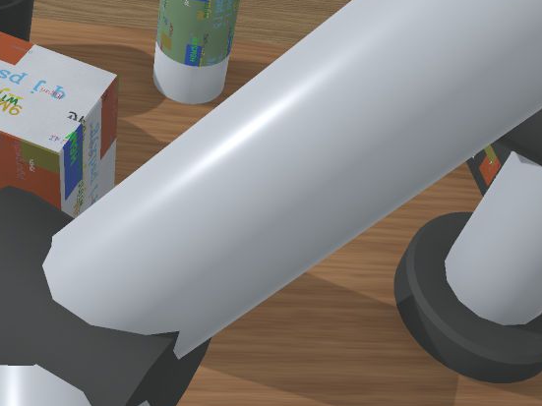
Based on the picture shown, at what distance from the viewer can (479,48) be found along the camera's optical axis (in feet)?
0.78

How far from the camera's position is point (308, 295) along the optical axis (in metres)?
0.52

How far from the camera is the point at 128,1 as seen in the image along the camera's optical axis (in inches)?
69.64

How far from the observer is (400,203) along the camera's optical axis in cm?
27.8

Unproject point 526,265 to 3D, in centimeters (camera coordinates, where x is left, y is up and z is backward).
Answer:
(-15.1, -3.7, -44.1)

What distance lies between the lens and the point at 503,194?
0.43 meters

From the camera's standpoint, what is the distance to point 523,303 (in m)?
0.47

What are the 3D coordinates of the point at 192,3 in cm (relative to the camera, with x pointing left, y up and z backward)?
(5.7, 14.4, -54.0)

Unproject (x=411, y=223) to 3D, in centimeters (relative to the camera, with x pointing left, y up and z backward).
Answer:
(-10.8, -1.6, -57.6)

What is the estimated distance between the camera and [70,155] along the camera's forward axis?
362mm

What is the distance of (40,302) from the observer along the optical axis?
0.28 metres

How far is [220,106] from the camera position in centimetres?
27.9
